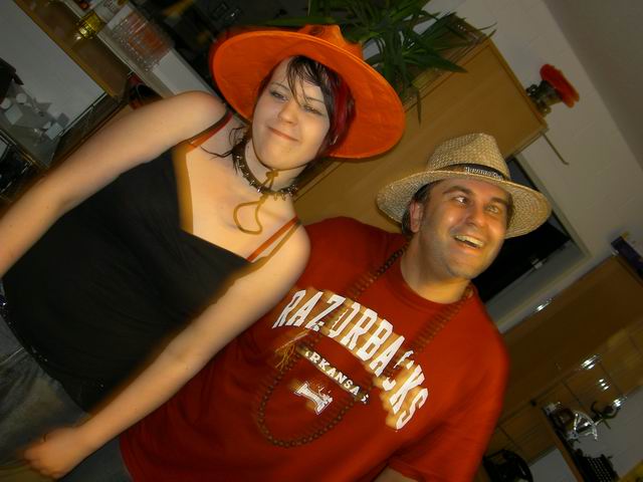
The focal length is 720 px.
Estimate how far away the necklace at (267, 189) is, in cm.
123.0
